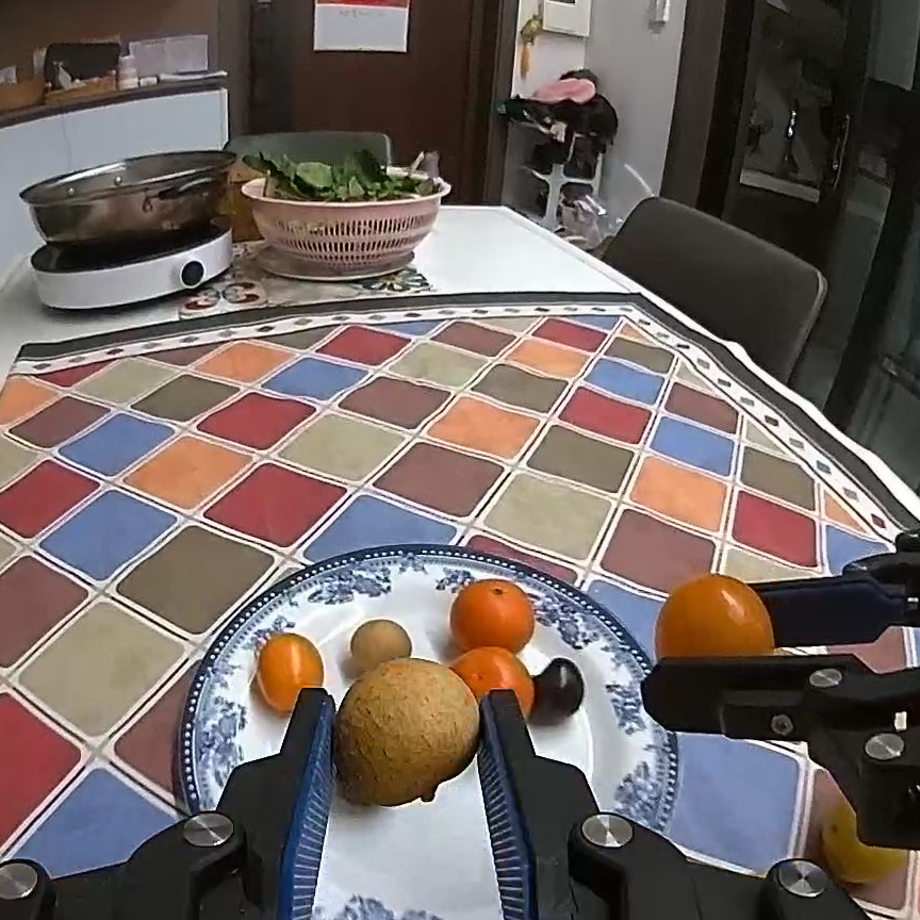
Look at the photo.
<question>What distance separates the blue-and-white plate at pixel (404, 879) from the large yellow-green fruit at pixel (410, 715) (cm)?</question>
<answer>Around 15.8 cm</answer>
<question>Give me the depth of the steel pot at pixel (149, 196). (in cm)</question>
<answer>Around 56.6 cm</answer>
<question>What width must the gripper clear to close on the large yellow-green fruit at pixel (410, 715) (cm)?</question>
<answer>Around 2.4 cm</answer>
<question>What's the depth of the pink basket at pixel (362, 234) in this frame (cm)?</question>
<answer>Around 65.3 cm</answer>
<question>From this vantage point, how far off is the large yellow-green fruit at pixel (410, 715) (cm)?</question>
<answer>Around 10.5 cm</answer>
